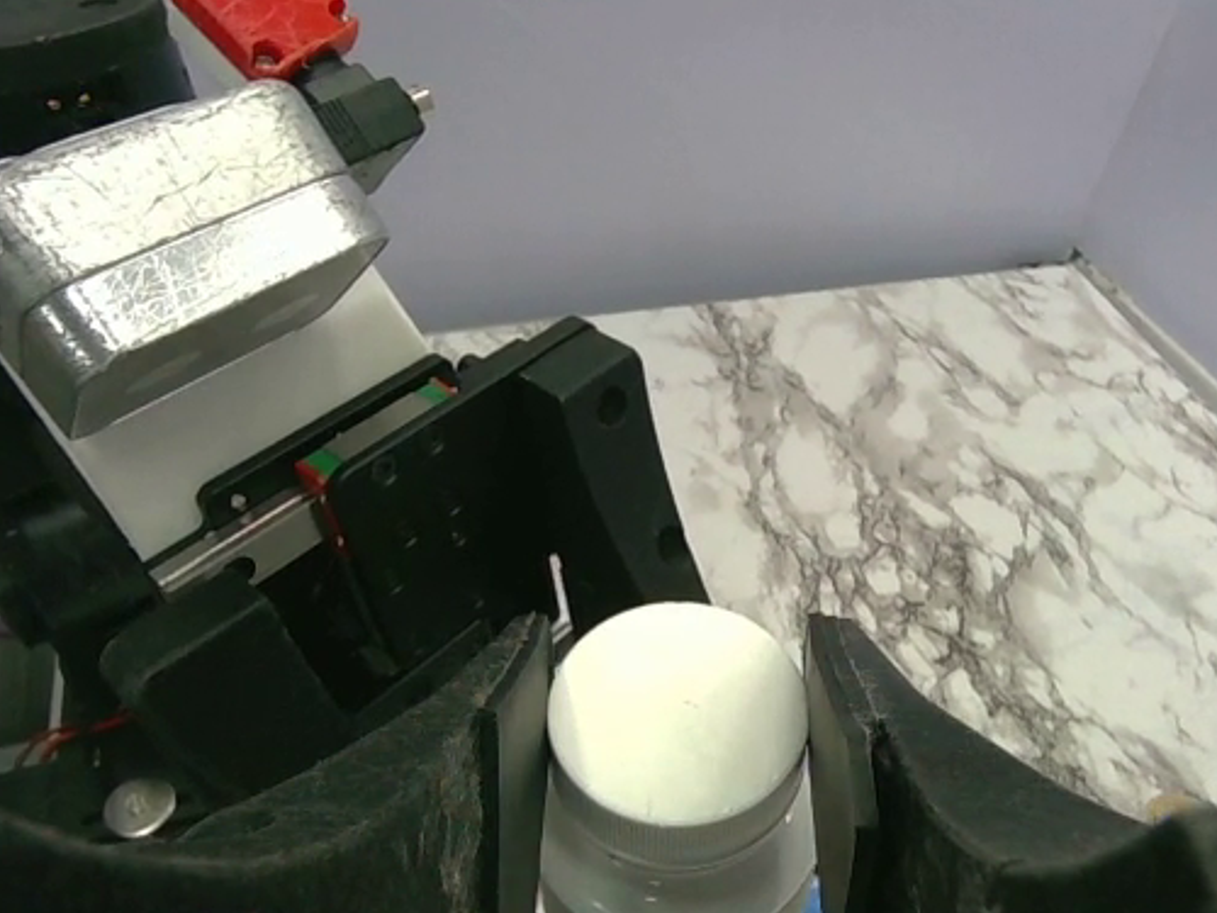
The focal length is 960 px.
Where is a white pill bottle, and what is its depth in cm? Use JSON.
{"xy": [677, 811], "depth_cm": 12.7}
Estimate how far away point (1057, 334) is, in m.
0.80
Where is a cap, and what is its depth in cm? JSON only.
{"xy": [677, 702], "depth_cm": 13.9}
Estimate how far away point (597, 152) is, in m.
0.68
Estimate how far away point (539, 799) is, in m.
0.14
